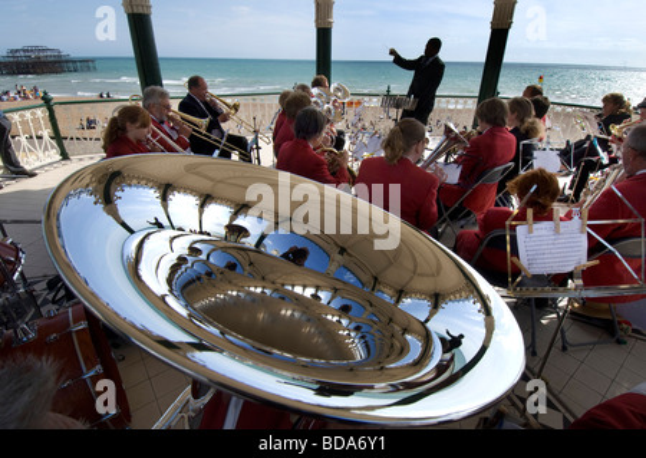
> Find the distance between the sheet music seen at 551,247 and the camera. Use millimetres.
1065 millimetres
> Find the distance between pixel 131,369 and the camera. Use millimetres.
1264 millimetres
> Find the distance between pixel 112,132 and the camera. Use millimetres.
1466 millimetres
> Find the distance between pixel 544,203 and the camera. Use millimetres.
1233 millimetres
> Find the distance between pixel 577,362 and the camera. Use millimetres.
1350 millimetres
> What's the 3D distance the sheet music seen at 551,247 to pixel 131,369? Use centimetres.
129.4 centimetres
